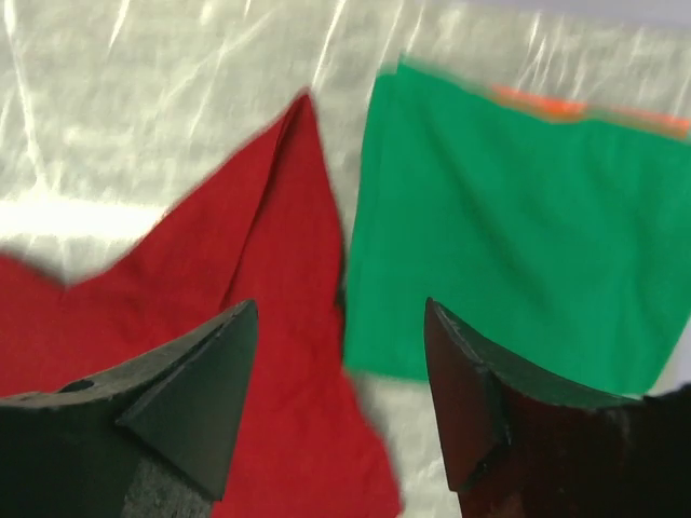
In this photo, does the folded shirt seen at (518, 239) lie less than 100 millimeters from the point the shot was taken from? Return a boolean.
false
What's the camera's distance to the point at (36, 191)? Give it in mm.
approximately 301 millimeters
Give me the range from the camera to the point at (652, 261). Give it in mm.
approximately 277 millimeters
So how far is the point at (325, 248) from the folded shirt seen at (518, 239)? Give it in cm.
approximately 14.2 centimeters
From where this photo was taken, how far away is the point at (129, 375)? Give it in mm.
approximately 82 millimeters
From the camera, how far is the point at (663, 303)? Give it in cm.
approximately 28.8 centimeters
